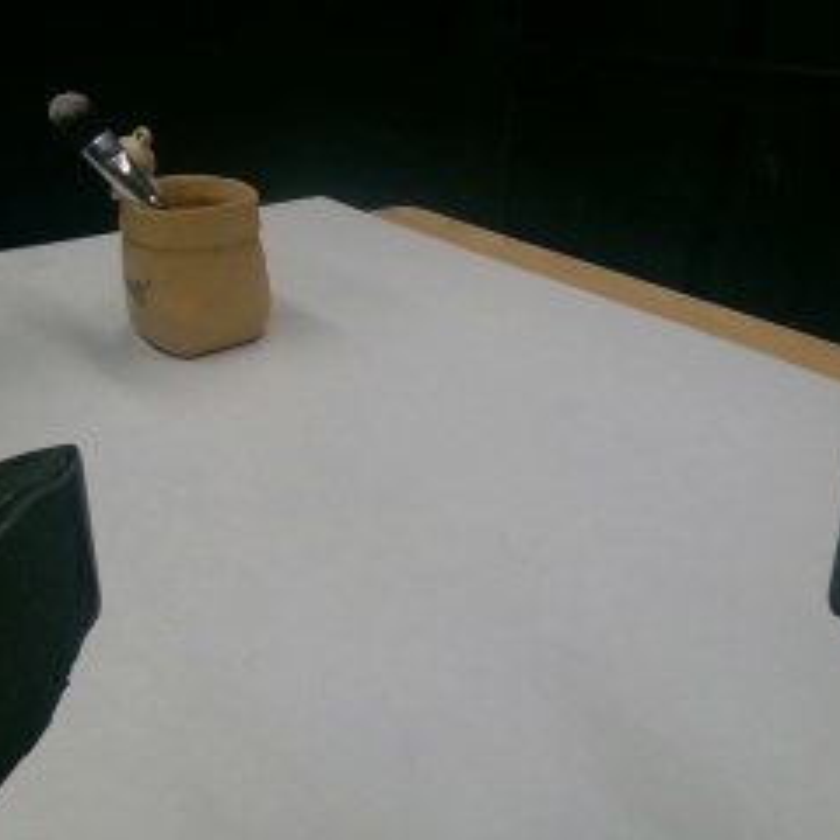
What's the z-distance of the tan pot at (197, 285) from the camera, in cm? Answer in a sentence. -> The distance between the camera and the tan pot at (197, 285) comes out to 38.1 cm.
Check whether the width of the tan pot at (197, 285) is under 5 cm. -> no
